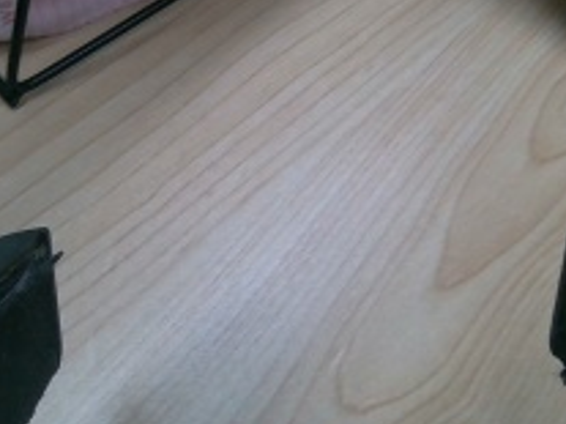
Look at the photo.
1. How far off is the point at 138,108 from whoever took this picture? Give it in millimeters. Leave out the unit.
181
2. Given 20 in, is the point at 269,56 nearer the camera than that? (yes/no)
yes
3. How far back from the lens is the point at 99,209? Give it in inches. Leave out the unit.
6.4
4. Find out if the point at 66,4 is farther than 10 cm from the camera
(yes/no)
yes
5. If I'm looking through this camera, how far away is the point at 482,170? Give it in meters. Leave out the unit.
0.185
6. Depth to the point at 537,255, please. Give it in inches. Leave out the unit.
6.8
